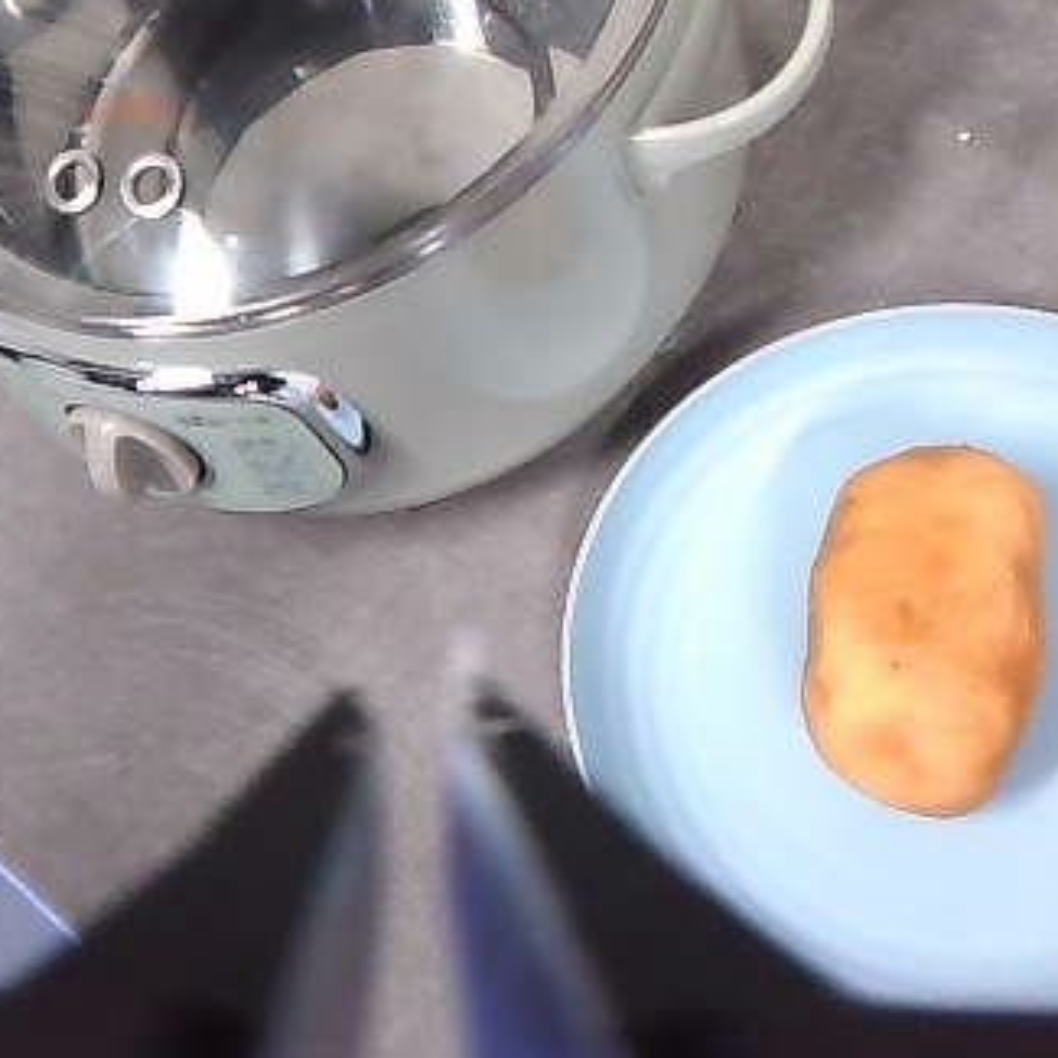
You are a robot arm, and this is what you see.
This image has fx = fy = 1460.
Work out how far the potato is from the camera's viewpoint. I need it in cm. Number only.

34.9

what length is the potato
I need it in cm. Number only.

9.0

